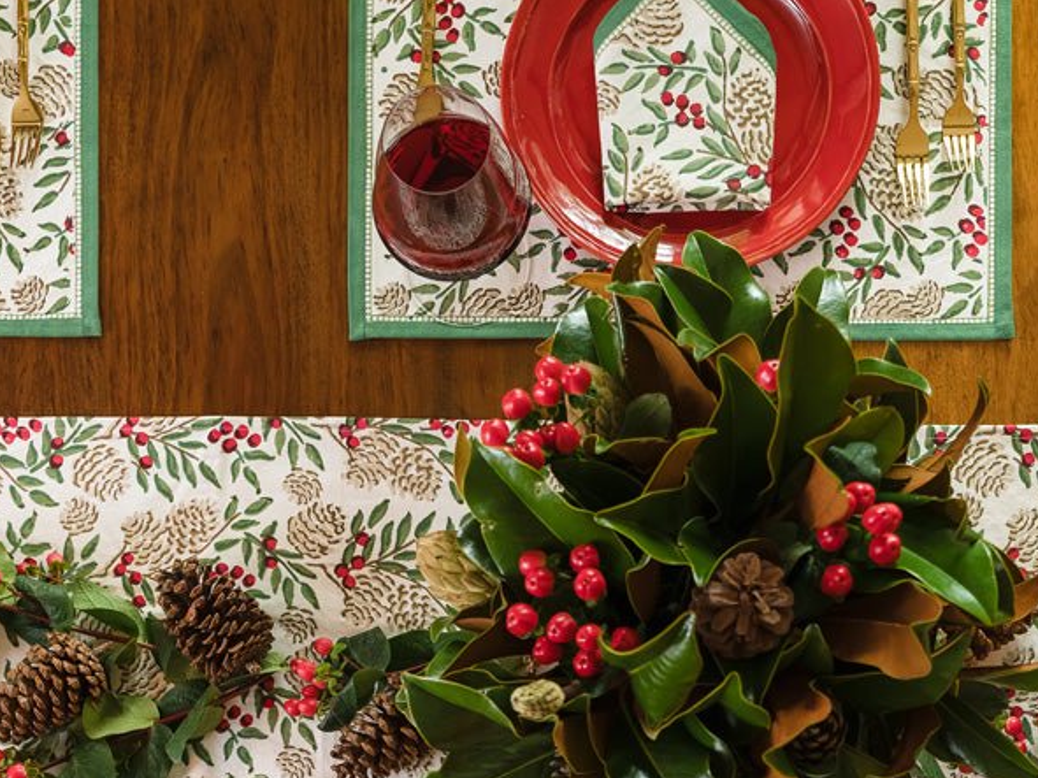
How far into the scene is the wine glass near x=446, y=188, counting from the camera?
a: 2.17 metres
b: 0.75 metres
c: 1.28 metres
c
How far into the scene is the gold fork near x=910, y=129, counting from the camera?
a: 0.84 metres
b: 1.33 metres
b
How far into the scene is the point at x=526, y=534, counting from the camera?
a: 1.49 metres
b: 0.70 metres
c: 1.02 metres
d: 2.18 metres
c
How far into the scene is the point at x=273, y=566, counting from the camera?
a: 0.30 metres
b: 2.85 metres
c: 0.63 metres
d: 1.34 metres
d
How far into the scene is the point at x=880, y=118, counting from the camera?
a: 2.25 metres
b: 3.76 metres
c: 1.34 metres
c
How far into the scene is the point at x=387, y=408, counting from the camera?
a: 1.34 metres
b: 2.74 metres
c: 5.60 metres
a
